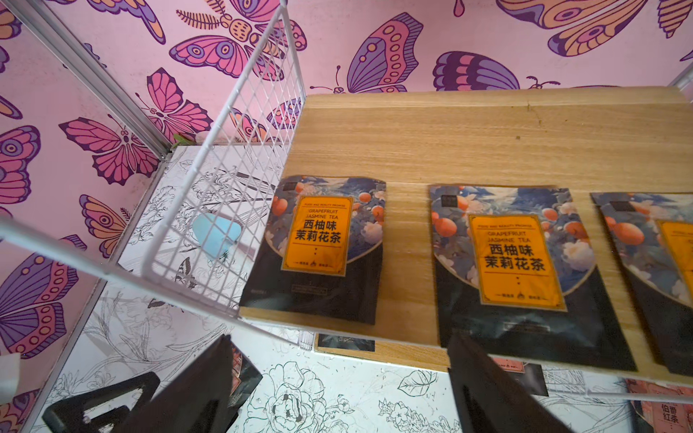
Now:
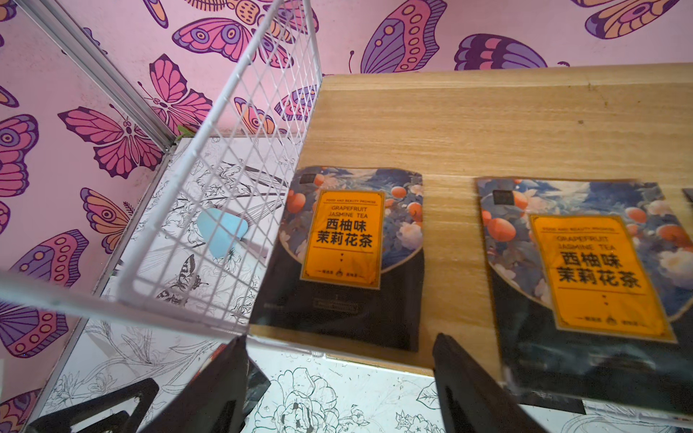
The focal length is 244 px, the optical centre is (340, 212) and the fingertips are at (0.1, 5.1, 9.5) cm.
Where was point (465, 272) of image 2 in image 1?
[415, 262]
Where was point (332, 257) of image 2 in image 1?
[308, 251]
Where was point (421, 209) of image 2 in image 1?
[383, 211]
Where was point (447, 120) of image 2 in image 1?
[410, 135]
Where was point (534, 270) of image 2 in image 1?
[468, 258]
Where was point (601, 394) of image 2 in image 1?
[509, 352]
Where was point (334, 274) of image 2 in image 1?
[309, 264]
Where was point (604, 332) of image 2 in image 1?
[515, 305]
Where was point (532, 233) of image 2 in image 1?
[469, 230]
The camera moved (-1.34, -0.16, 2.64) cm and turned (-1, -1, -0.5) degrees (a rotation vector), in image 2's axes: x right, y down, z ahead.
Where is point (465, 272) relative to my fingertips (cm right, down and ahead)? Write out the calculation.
In image 1: (415, 262)
Lens distortion: small
Corrected for the turn = (415, 262) rotated by (1, 1, 0.5) degrees = (419, 259)
Shift in x = 419 − 465 = -46 px
Pixels from centre = 419 − 340 = 79 px
Depth = (focal length × move right − pixels from centre × move ahead) ÷ shift = (244 × (-1.34) − 79 × 2.64) ÷ (-46) = (-326.96 − 208.56) ÷ (-46) = -535.52 ÷ (-46) = 11.6 cm
Right of the camera ≈ 5.9 cm
Down from the camera ≈ 2.7 cm
From the fingertips = (right, down, depth) − fingertips = (5.9, 2.7, 11.6) − (0.1, 5.1, 9.5) = (5.8, -2.4, 2.1) cm
Would the fingertips close on that exact spot? no
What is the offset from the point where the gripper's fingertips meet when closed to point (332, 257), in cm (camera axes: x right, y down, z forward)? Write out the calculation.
In image 1: (308, 251)
Lens distortion: small
Corrected for the turn = (308, 251) rotated by (1, 1, 0.5) degrees = (312, 246)
Shift in x = 312 − 332 = -20 px
Pixels from centre = 312 − 340 = -28 px
Depth = (focal length × move right − pixels from centre × move ahead) ÷ shift = (244 × (-1.34) − (-28) × 2.64) ÷ (-20) = (-326.96 − (-73.92)) ÷ (-20) = -253.04 ÷ (-20) = 12.7 cm
Right of the camera = (x − centre x) × depth ÷ focal length = (332 − 340) × 12.7 ÷ 244 = -0.4 cm
Down from the camera = (y − centre y) × depth ÷ focal length = (257 − 212) × 12.7 ÷ 244 = 2.3 cm
From the fingertips = (right, down, depth) − fingertips = (-0.4, 2.3, 12.7) − (0.1, 5.1, 9.5) = (-0.5, -2.8, 3.2) cm
Would the fingertips close on that exact spot? no
